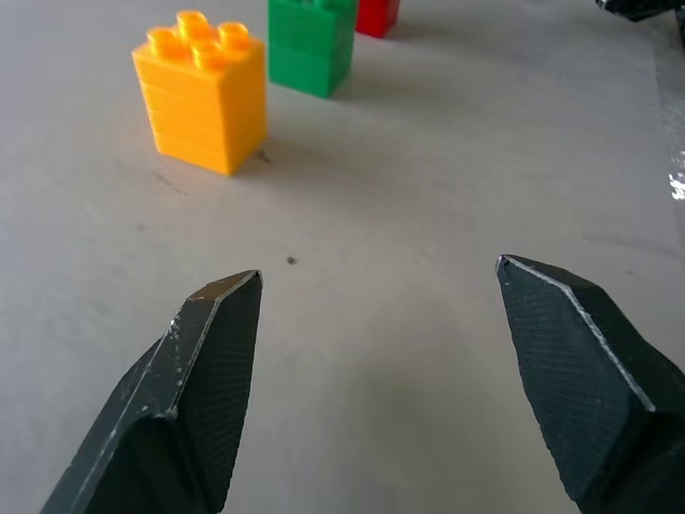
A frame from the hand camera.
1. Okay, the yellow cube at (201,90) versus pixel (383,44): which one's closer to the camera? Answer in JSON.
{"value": "yellow cube at (201,90)"}
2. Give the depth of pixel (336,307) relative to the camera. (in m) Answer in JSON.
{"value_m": 0.133}
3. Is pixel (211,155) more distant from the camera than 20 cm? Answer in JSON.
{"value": false}
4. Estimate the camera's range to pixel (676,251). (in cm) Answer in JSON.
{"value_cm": 16.7}
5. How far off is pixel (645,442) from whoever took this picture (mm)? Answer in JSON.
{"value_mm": 59}
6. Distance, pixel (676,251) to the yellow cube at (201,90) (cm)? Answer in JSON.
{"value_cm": 19.3}
